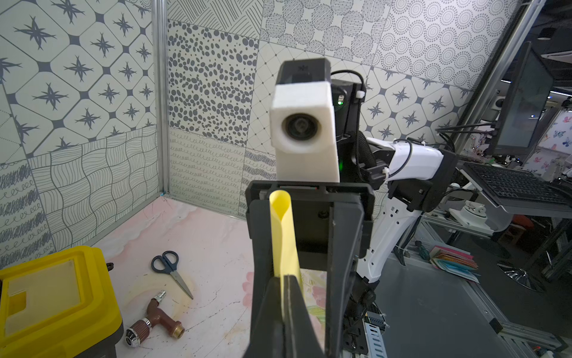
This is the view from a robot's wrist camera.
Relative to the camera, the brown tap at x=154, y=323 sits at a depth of 43.4 centimeters.
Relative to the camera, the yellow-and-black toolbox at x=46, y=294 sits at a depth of 29.7 centimeters.
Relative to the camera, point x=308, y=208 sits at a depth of 14.5 centimeters.
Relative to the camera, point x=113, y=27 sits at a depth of 53.7 centimeters.
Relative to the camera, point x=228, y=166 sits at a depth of 82.8 centimeters.
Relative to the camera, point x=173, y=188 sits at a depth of 91.4 centimeters.
